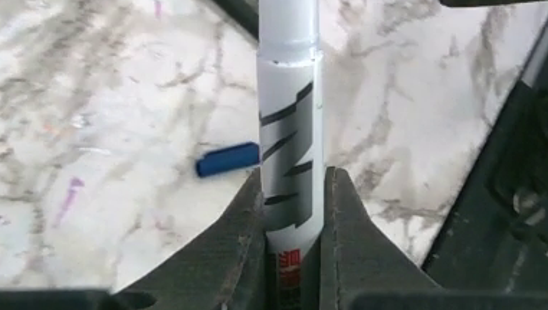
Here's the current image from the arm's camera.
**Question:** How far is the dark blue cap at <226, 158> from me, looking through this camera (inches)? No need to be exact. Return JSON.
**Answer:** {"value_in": 14}

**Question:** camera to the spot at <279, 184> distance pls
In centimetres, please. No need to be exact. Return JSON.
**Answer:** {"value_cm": 10}

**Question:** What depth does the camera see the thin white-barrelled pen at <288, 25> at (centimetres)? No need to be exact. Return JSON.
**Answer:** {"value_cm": 9}

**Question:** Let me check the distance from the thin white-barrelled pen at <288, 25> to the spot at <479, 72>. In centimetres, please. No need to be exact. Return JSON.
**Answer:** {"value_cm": 42}

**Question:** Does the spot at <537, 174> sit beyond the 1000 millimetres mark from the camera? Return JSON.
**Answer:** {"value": false}

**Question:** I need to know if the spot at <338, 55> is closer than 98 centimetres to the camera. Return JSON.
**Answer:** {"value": true}

